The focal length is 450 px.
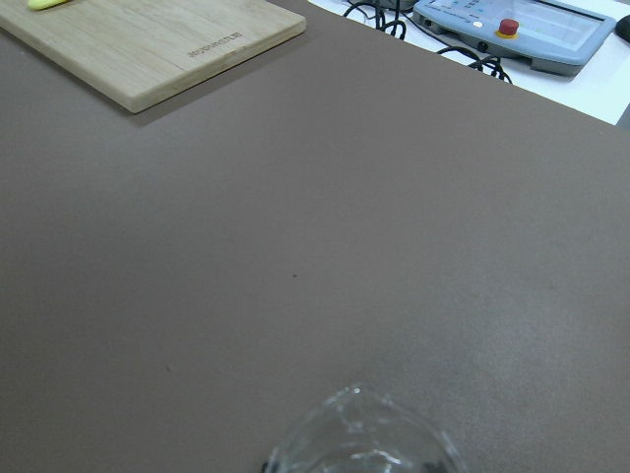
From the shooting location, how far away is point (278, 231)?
1.077 feet

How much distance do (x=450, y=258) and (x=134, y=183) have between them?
0.244 metres

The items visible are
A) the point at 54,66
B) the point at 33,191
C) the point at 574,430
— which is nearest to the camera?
the point at 574,430

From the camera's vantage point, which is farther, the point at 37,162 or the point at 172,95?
the point at 172,95

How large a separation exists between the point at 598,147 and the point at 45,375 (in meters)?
0.470

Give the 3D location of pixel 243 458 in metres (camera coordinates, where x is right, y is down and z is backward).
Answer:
(-0.036, 0.111, -0.226)

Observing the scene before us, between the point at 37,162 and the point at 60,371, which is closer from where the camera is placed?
the point at 60,371

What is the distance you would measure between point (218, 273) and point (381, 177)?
0.157 m

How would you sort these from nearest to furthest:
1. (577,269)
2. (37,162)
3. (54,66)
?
(577,269)
(37,162)
(54,66)

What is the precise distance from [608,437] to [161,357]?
24.8 cm

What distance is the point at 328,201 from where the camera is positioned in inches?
13.83

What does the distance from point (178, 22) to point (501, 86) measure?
14.04 inches

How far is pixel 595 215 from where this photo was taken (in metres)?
0.358

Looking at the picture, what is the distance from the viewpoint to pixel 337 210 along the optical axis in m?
0.345

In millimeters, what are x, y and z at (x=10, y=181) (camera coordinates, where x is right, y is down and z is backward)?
(-233, -41, -346)

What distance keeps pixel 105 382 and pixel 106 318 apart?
0.136ft

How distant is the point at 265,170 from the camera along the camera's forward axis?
0.371 m

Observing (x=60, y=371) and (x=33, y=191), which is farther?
(x=33, y=191)

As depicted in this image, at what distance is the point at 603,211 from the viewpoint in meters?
0.361

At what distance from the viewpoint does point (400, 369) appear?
0.262 m

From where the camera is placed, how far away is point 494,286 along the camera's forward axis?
30.6cm

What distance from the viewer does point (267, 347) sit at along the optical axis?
0.874 feet

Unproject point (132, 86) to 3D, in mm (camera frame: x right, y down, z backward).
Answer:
(-166, -134, -411)
